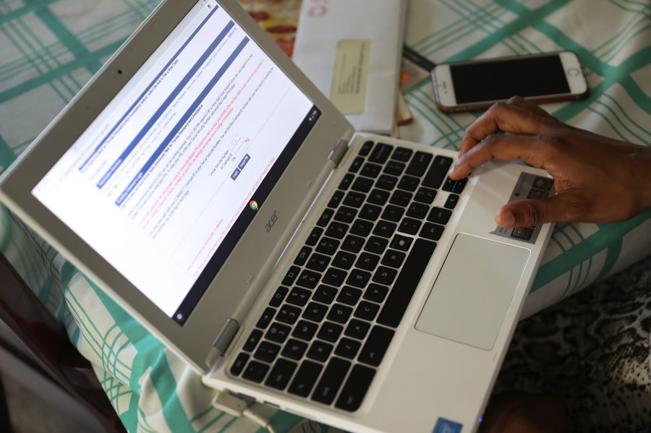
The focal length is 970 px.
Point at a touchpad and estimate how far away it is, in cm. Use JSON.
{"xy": [474, 290], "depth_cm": 79.2}
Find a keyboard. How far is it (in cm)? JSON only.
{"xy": [353, 277], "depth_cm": 82.1}
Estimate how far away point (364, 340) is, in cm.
77.6
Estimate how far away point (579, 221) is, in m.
0.84
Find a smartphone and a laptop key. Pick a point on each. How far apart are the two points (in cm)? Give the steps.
Smartphone: pixel (508, 80), depth ~ 96.8 cm
Laptop key: pixel (406, 283), depth ~ 81.0 cm
Difference across the image ~ 22.4 cm
Depth difference = 96.8 - 81.0 = 15.8 cm
Straight-line distance = sqrt(difference across the image**2 + depth difference**2) = sqrt(22.4**2 + 15.8**2) = 27.4 cm
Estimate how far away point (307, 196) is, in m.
0.88
